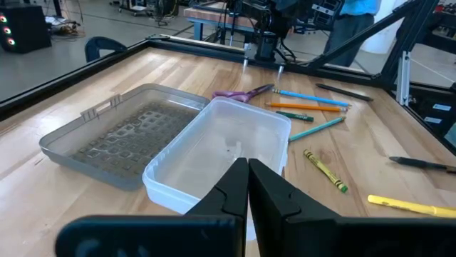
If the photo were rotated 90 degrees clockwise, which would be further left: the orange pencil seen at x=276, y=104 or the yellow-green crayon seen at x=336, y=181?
The yellow-green crayon.
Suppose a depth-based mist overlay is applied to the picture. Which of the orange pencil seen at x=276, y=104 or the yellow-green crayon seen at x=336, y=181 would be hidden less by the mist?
The yellow-green crayon.
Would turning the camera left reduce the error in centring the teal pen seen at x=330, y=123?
No.
